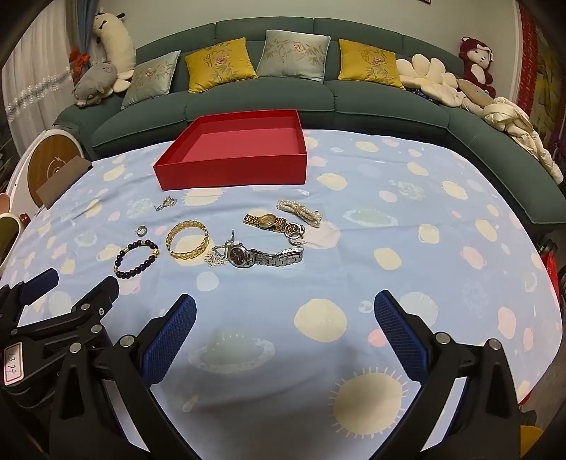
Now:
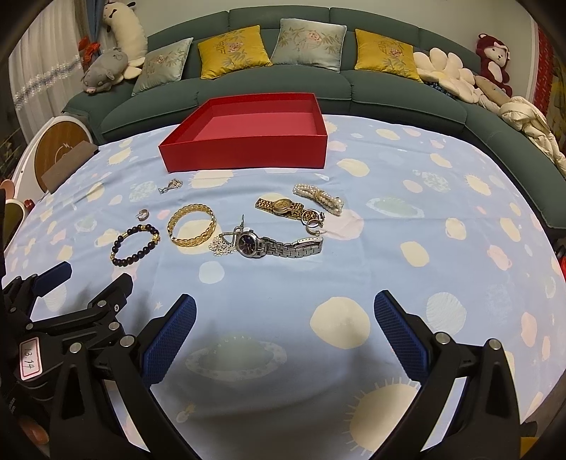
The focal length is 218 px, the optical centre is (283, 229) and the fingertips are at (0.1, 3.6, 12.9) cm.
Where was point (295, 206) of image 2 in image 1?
[279, 220]
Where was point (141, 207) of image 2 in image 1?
[139, 223]
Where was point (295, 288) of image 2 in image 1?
[280, 292]
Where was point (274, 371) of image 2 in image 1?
[265, 362]
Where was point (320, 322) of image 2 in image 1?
[303, 321]
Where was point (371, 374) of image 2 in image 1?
[349, 364]
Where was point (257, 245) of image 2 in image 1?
[246, 256]
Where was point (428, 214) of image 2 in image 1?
[402, 222]
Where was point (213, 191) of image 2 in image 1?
[205, 208]
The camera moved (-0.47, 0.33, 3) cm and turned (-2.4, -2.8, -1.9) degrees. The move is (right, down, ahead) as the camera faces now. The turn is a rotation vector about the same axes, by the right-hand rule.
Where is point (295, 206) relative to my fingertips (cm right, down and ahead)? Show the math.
Match in image 1: (279, 220)
Lens distortion: small
Without the rotation = (279, 220) rotated by (2.4, 2.8, 1.9) degrees = (290, 211)
Disparity in x = 290 - 295 = -5 px, too small to triangulate
Estimated depth: about 22.9 cm
Right of the camera = (x - centre x) * depth / focal length = (295 - 283) * 22.9 / 218 = 1.3 cm
Down from the camera = (y - centre y) * depth / focal length = (206 - 229) * 22.9 / 218 = -2.4 cm
From the fingertips = (right, down, depth) - fingertips = (1.3, -2.4, 22.9) - (0.1, 3.6, 12.9) = (1.2, -6.0, 10.0) cm
Would closing now pinch that exact spot? no
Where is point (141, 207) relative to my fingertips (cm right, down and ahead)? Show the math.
Match in image 1: (139, 223)
Lens distortion: too large to triangulate
Estimated depth: about 25.4 cm
Right of the camera: about -19.6 cm
Down from the camera: about -3.1 cm
From the fingertips = (right, down, depth) - fingertips = (-19.6, -3.1, 25.4) - (0.1, 3.6, 12.9) = (-19.7, -6.7, 12.5) cm
Would closing now pinch that exact spot? no
